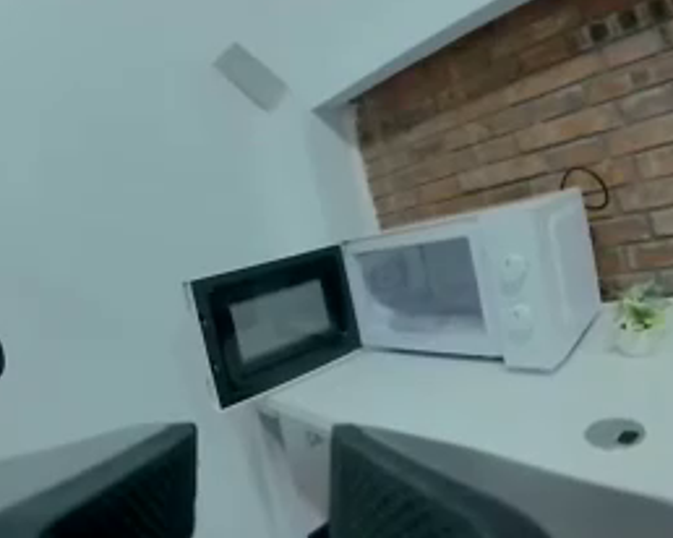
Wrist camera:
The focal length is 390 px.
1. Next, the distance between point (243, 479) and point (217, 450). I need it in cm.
12.2 centimetres
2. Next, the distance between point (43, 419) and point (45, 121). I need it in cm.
70.6 centimetres
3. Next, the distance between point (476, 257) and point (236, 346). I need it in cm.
43.3 centimetres
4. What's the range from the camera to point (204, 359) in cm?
64.1 centimetres
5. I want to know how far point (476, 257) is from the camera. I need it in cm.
63.9 centimetres
